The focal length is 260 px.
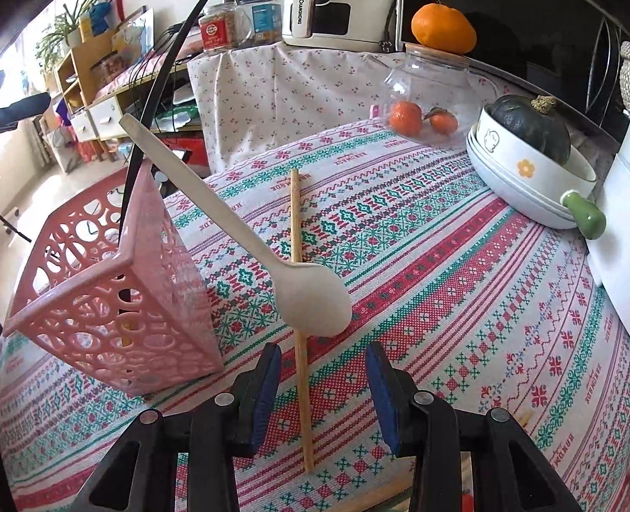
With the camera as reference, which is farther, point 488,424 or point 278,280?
point 278,280

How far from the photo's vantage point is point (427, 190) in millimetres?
226

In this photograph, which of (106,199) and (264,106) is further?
(264,106)

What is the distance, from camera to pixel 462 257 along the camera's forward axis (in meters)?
0.175

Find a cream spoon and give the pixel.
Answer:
(246, 234)

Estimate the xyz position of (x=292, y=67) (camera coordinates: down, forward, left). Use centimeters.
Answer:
(-40.3, 45.3, 5.0)

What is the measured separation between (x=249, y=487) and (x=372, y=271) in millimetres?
150

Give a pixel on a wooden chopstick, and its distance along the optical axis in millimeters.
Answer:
(303, 381), 125 millimeters

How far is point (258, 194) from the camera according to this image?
0.738 ft

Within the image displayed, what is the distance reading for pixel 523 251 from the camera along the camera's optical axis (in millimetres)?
177

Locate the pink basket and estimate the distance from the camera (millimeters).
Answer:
[110, 290], 62 millimeters

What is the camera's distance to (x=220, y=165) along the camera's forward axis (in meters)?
0.638

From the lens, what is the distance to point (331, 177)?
0.237 m

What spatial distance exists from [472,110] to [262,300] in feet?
1.076

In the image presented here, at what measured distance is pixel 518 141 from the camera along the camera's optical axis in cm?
16.2

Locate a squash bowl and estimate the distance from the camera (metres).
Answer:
(532,161), 0.159 metres

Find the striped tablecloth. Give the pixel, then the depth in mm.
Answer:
(451, 324), 143 mm

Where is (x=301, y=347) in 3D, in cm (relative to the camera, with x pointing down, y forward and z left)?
(4.9, 13.5, 0.7)

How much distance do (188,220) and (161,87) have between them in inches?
5.54

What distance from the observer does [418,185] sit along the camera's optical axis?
231 millimetres

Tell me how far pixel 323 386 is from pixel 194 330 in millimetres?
71

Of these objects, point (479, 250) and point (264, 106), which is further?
point (264, 106)
